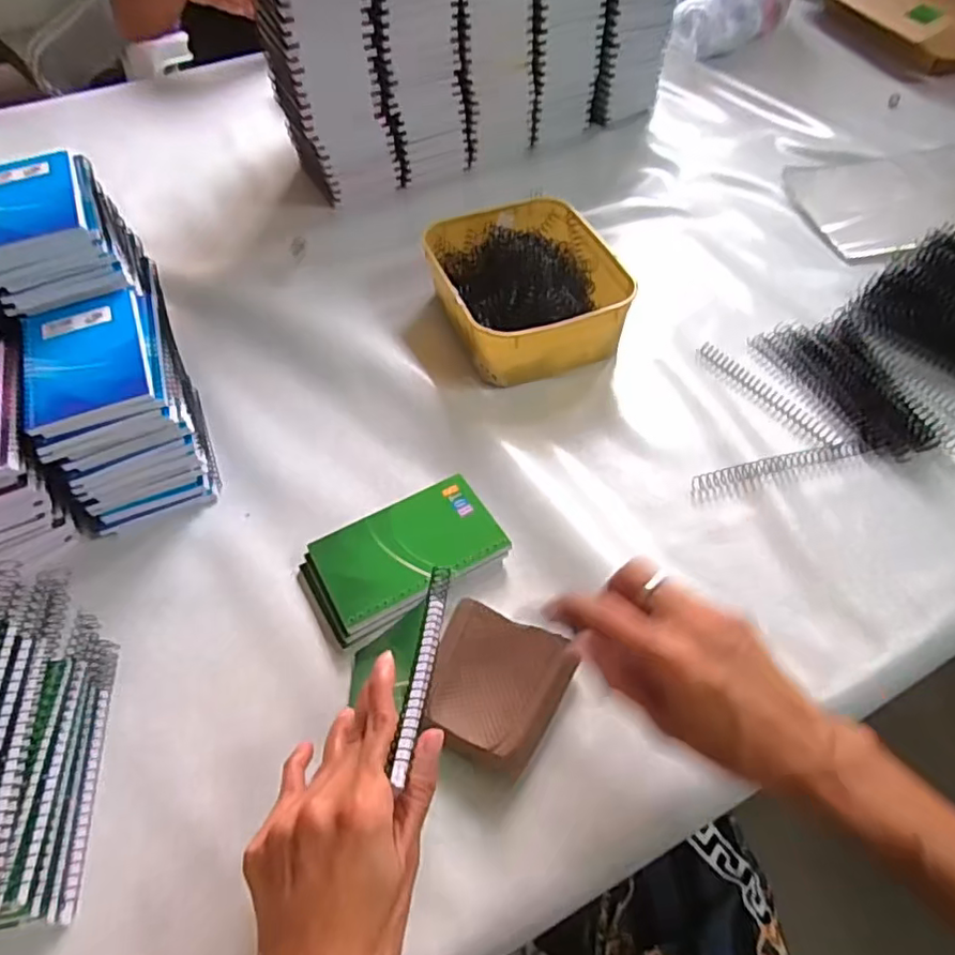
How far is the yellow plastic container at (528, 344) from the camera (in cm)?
62.5
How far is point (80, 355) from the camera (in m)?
0.466
